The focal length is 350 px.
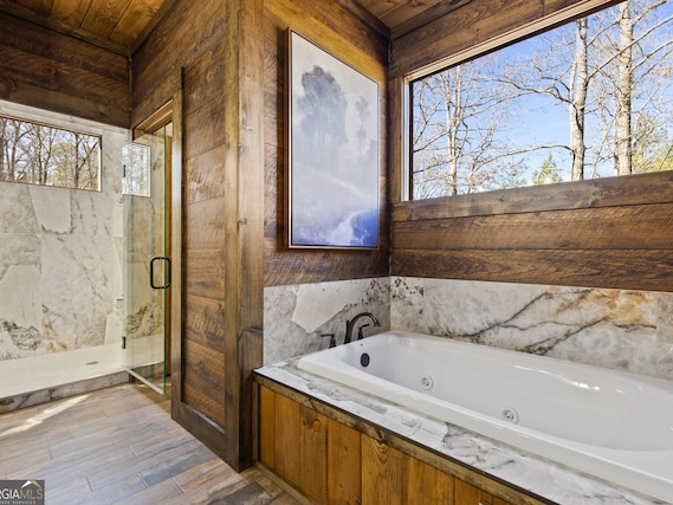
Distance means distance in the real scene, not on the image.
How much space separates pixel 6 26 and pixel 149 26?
833 millimetres

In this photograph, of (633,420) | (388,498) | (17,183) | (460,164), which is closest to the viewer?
(388,498)

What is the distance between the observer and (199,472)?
66.2 inches

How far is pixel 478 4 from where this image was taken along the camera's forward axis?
2.08 m

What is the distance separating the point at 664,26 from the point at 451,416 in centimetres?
204

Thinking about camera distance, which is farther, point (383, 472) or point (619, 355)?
point (619, 355)

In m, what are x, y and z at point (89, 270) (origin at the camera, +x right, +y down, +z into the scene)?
(-2.42, 0.17, 3.48)

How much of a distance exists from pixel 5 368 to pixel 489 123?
406 centimetres

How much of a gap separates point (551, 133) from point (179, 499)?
2.58 meters

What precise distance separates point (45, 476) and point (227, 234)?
54.7 inches

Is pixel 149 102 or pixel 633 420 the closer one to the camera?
pixel 633 420

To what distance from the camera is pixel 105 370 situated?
279 cm

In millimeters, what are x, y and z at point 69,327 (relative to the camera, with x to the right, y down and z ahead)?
(-2513, 702, 3359)

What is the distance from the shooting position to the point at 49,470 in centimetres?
170

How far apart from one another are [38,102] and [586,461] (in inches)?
134

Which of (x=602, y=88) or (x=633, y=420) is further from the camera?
(x=602, y=88)

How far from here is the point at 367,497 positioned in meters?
1.18

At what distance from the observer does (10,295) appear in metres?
3.08

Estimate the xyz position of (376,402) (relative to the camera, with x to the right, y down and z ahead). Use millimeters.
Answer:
(150, 558, 1287)

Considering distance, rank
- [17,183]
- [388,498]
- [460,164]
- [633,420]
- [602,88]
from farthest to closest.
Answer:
[17,183] → [460,164] → [602,88] → [633,420] → [388,498]

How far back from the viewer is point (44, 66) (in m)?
2.41

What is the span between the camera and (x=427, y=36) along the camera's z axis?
2311 mm

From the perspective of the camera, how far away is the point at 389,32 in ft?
8.16
